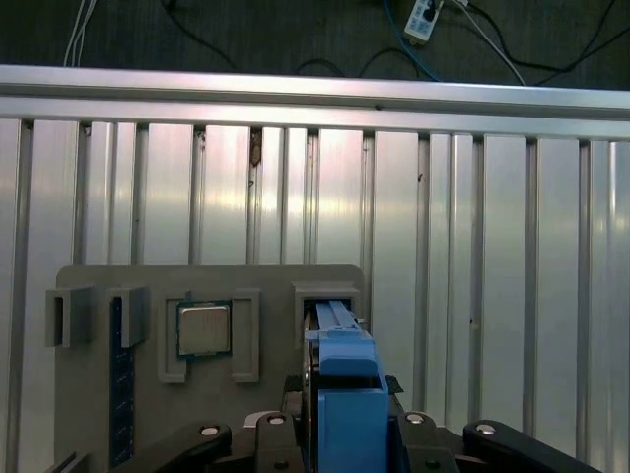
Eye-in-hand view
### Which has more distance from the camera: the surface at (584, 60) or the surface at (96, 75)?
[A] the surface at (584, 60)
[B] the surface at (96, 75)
A

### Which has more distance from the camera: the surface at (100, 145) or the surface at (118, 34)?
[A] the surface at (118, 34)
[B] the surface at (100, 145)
A

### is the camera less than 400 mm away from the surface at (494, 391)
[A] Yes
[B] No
A

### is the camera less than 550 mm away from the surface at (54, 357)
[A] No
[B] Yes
B

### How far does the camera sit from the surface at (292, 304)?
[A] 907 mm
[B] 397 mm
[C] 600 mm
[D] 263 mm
D

